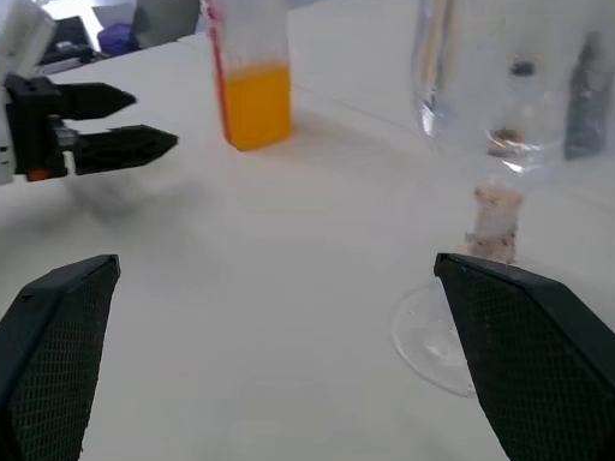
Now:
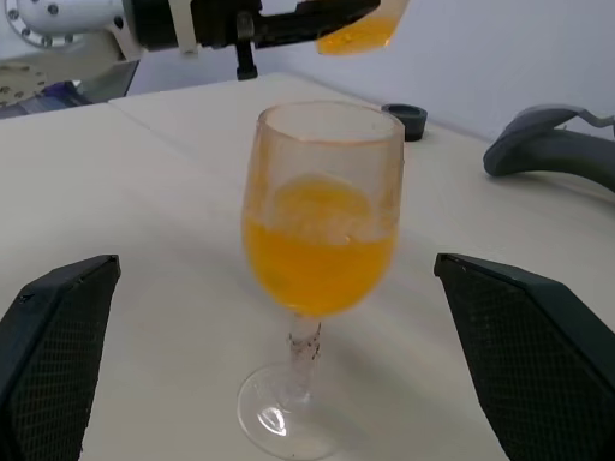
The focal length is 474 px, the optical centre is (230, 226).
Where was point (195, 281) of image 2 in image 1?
[305, 201]
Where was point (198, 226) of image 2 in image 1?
[298, 145]
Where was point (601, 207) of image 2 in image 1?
out of view
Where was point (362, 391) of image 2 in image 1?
hidden
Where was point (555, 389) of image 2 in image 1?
on the gripper
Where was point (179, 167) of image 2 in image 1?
hidden
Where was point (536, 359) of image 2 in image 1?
on the gripper
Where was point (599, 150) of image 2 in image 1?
out of view
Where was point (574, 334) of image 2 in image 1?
on the gripper
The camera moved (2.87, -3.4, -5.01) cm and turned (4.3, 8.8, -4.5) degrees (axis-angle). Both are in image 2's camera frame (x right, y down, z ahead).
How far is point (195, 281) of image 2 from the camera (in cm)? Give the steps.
In image 1: (305, 201)
Lens distortion: small
Corrected for the turn = (305, 201) rotated by (-4.3, -8.8, 4.5) degrees = (232, 240)
Disparity in y = 240 - 281 = -41 px
Pixels from centre = 240 - 226 = 14 px
Depth = (focal length * move down - pixels from centre * move ahead) / disparity = (474 * (-3.4) - 14 * (-5.01)) / (-41) = (-1611.6 - (-70.14)) / (-41) = -1541.46 / (-41) = 37.6 cm
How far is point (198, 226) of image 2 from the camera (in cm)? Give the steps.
In image 1: (298, 145)
Lens distortion: small
Corrected for the turn = (298, 145) rotated by (-4.3, -8.8, 4.5) degrees = (229, 185)
Disparity in y = 185 - 226 = -41 px
Pixels from centre = 185 - 226 = -41 px
Depth = (focal length * move down - pixels from centre * move ahead) / disparity = (474 * (-3.4) - (-41) * (-5.01)) / (-41) = (-1611.6 - 205.41) / (-41) = -1817.01 / (-41) = 44.3 cm
